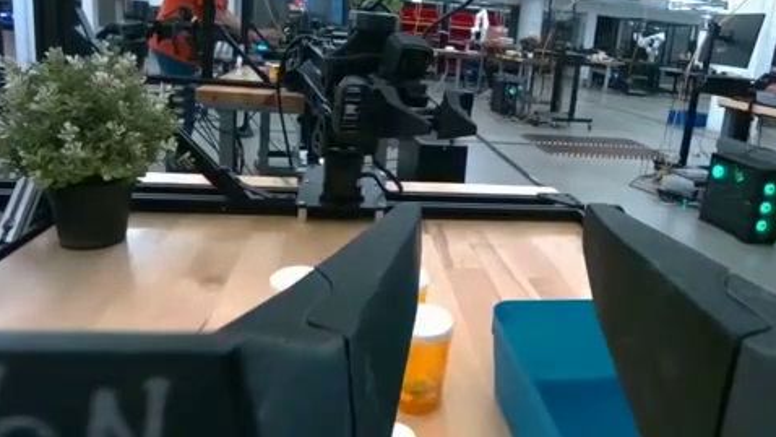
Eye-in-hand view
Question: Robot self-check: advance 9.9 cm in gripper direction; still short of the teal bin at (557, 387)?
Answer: yes

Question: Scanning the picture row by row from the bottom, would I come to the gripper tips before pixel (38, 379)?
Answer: no

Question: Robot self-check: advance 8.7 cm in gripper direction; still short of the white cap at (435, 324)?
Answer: yes

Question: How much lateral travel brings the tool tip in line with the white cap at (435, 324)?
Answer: left by 0.8 in

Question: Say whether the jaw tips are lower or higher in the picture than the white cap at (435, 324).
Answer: higher

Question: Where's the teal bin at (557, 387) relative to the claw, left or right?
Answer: right

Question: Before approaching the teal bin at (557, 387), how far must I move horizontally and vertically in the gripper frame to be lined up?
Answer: right by 3.0 in, then down by 10.7 in

